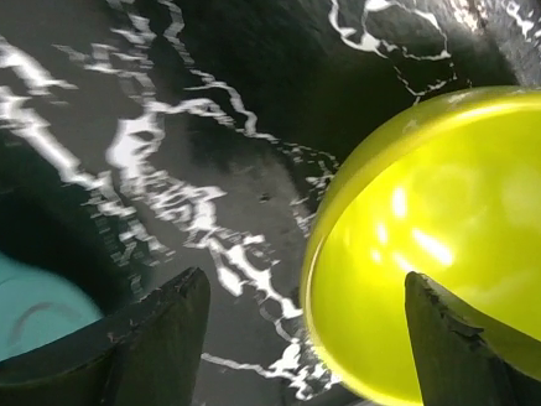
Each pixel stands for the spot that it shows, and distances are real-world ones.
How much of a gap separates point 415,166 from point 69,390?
0.135 metres

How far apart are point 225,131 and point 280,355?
11.3cm

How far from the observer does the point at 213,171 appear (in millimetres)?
180

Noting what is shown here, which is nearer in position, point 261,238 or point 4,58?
point 4,58

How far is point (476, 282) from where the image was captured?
0.176 meters

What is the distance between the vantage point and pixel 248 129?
0.172 meters

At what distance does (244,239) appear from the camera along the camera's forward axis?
0.195 meters

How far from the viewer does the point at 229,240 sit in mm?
195

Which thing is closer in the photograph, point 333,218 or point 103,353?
point 103,353

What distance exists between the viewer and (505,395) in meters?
0.070

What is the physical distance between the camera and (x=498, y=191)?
16.5cm

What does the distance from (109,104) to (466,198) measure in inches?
5.09

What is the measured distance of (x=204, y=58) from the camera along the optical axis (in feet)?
0.526

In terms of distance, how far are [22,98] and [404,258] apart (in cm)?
14.5

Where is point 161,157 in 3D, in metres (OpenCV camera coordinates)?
(-0.039, -0.016, 0.178)

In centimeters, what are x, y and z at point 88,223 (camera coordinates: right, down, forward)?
(-6.9, 0.8, 19.2)

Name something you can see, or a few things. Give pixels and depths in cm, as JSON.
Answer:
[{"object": "worktop", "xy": [165, 43], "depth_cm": 15.8}, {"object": "yellow-green bowl", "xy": [511, 227], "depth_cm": 16.7}]

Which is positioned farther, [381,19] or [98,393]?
[381,19]
